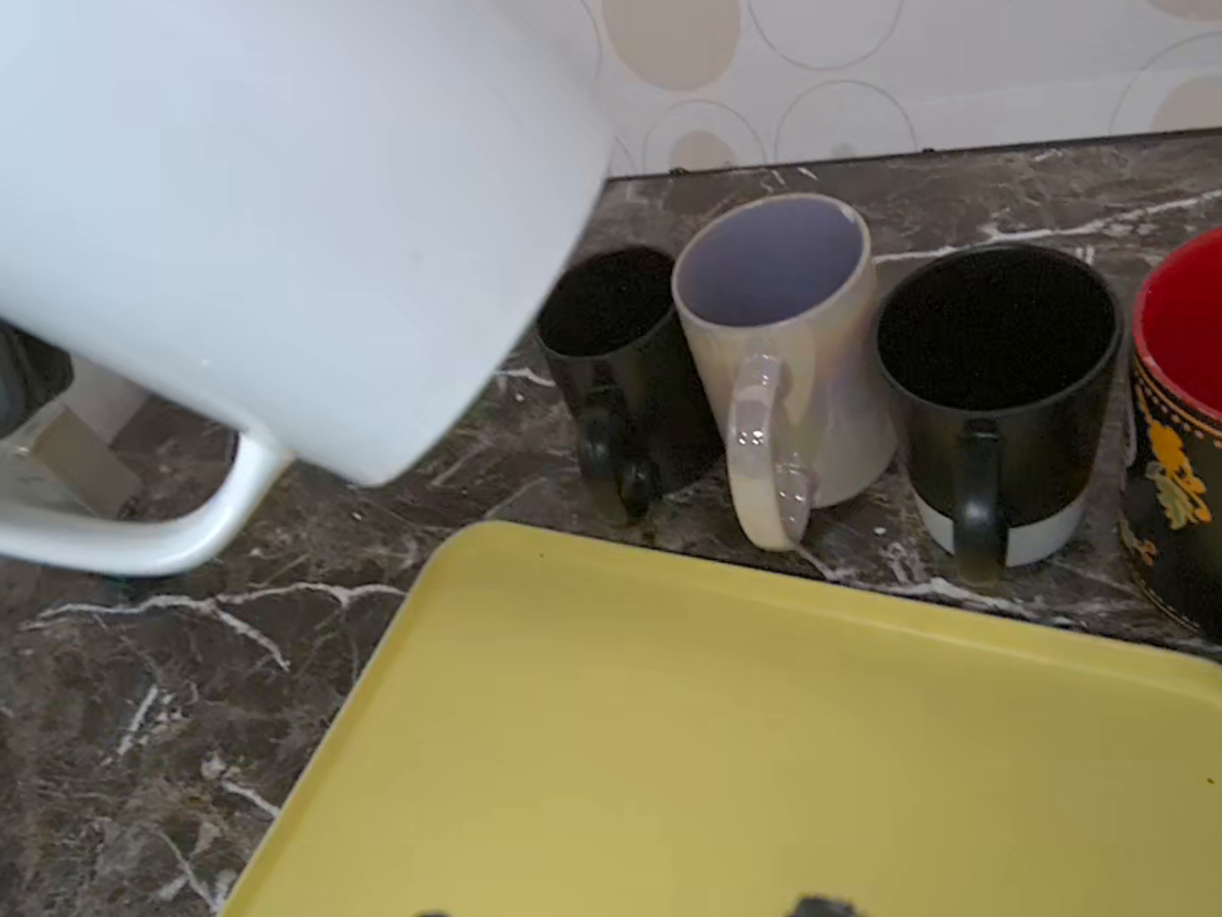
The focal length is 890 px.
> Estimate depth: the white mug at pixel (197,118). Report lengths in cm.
About 11.3 cm
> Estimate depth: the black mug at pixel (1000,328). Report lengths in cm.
About 37.4 cm
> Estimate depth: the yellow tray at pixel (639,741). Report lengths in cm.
About 38.3 cm
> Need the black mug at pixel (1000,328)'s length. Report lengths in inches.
About 4.7 in
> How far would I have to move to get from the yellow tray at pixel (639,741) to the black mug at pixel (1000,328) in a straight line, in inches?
About 8.9 in
